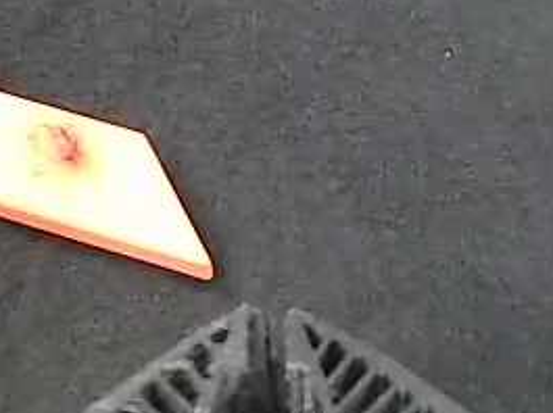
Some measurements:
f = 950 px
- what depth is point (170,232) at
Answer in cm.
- Around 19.6 cm
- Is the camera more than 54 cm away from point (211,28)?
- Nope
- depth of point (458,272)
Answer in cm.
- Around 20.0 cm
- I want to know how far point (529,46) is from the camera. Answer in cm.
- Around 23.0 cm
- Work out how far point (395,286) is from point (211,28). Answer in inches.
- Around 3.1 in
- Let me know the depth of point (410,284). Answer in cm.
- Around 19.9 cm
